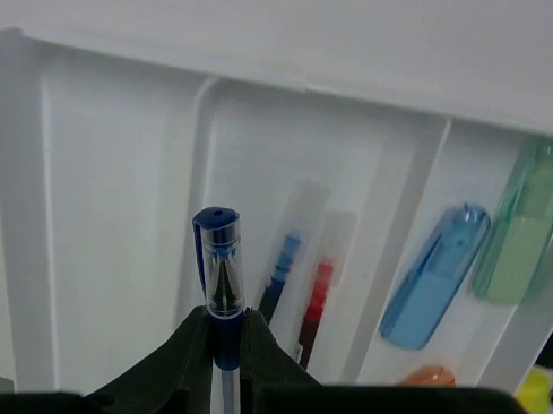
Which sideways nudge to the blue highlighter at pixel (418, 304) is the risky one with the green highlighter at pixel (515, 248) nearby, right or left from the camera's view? Right
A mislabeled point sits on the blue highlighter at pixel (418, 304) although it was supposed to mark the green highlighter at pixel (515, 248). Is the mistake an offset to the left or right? Left
